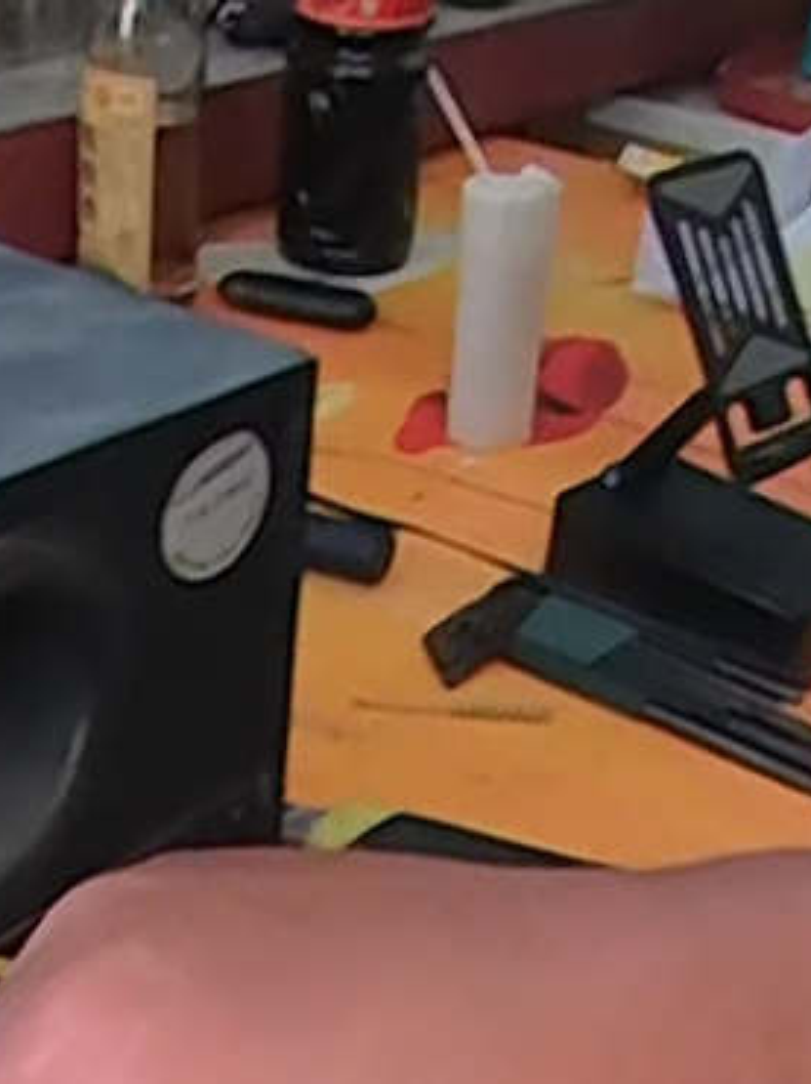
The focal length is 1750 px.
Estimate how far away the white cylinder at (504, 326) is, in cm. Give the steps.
Opposite edges: (513, 171), (493, 451)
Real span ~ 13.1 cm
Span in the image = sqrt((513 - 493)**2 + (451 - 171)**2) = 281 px
Distance = focal length * real span / span in the image = 1750 * 13.1 / 281 = 81.6 cm
